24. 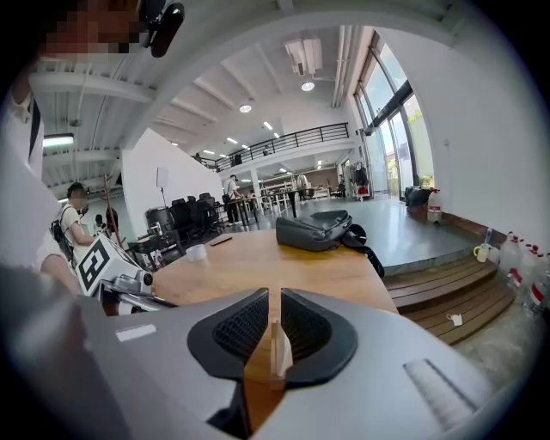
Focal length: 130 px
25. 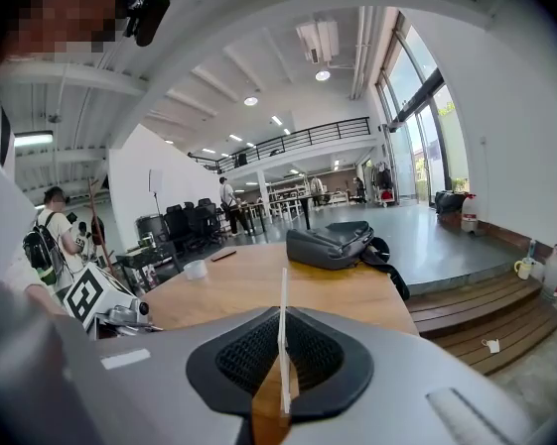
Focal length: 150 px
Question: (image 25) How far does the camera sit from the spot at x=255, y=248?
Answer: 0.95 meters

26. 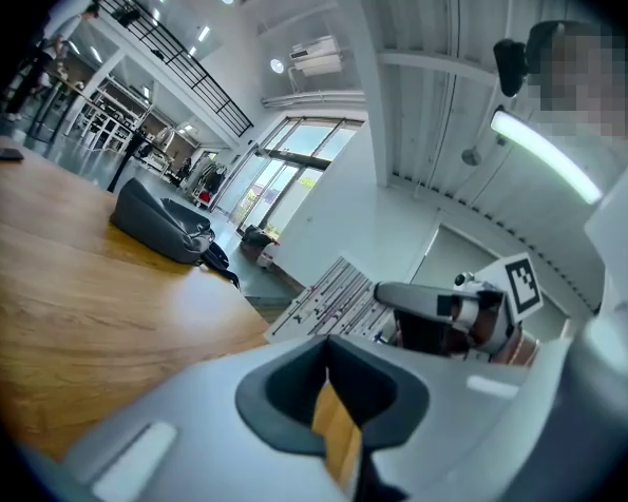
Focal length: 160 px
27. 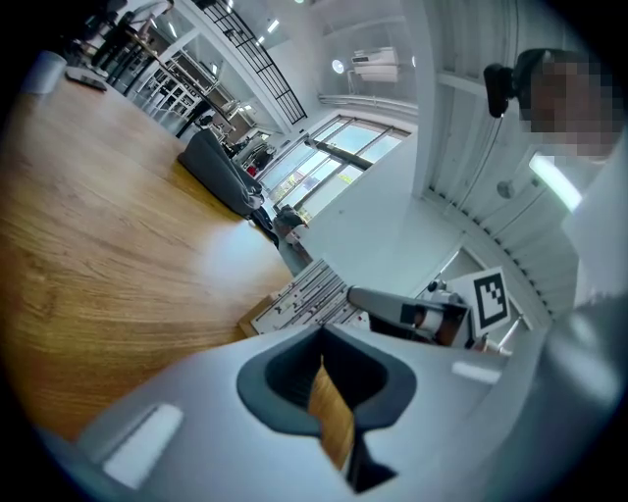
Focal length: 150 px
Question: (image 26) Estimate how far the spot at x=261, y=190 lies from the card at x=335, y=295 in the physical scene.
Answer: 4.45 meters

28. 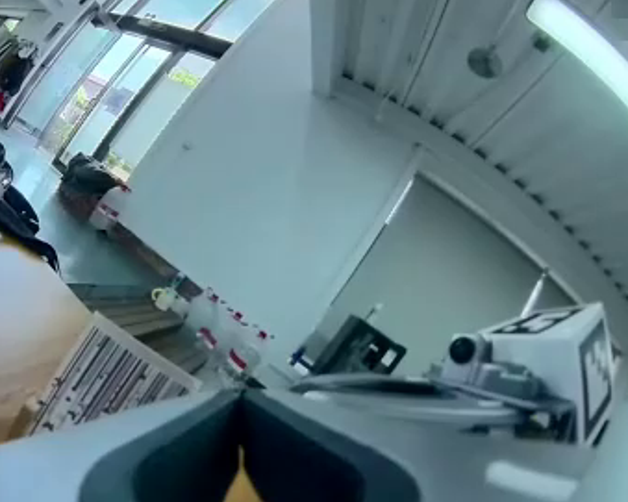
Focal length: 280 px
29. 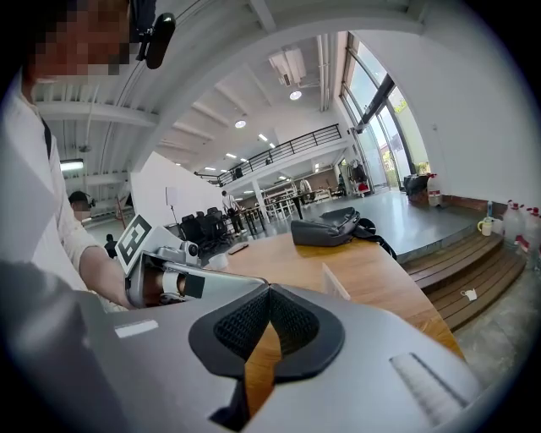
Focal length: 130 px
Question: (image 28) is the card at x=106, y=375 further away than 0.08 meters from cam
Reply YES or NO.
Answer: YES

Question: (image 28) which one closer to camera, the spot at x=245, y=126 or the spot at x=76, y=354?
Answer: the spot at x=76, y=354

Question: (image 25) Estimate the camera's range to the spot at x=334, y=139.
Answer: 5.13 meters

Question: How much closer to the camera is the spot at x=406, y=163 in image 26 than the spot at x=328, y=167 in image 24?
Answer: 3.48 meters

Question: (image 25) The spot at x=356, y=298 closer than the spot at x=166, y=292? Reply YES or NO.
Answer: YES

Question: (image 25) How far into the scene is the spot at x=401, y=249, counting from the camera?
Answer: 1.38 meters

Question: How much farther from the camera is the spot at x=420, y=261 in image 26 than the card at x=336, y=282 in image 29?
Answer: 1.90 meters

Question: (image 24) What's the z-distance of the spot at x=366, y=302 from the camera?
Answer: 0.23 meters

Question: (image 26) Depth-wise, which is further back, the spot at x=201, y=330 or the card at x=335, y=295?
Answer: the spot at x=201, y=330

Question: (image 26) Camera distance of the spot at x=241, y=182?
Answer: 4.25 meters

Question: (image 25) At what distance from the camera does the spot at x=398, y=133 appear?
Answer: 3.21 meters

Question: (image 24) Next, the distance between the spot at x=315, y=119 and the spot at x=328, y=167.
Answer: 2.21 meters

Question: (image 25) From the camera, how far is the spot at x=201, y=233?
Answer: 2.98 meters

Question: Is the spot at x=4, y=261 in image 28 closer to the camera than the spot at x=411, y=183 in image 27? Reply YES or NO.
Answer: YES

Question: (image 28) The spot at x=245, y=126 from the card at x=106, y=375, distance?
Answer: 2.73 meters

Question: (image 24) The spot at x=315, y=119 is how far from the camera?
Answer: 4.67 meters

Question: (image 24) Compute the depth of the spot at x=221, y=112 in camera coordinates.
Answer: 4.20 meters

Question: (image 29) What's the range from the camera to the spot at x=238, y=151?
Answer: 5.80 meters

